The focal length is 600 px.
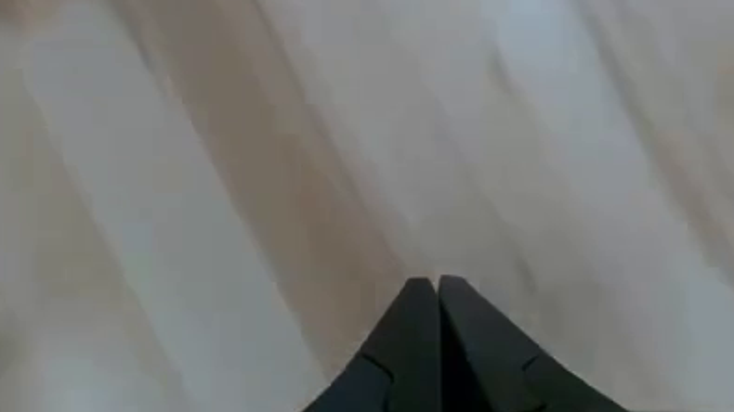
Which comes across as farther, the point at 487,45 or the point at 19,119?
the point at 19,119

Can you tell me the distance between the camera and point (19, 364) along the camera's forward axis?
0.199 m

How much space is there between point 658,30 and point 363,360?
0.134 m

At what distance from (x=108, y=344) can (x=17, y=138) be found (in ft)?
0.240

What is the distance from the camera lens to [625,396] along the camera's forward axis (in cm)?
16.5

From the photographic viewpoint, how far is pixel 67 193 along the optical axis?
193 millimetres

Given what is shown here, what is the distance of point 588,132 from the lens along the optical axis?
0.539ft

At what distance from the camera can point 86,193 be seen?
0.192 meters

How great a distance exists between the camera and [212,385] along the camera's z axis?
187mm

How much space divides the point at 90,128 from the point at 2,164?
3.4 centimetres

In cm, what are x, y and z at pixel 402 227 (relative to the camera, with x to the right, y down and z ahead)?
(1.0, 0.6, 17.4)

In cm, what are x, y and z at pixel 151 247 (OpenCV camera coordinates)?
(-6.7, 1.3, 18.8)

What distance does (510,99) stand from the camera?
167mm

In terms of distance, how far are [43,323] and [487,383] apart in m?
0.177

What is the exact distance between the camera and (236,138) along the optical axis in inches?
7.16

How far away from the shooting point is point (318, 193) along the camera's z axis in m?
0.178

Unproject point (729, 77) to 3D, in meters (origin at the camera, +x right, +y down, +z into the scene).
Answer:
(0.095, -0.034, 0.157)

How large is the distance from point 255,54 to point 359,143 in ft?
0.136

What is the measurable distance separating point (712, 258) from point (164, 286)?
0.519ft

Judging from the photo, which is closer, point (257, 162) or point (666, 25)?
point (666, 25)

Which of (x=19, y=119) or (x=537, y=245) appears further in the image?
(x=19, y=119)
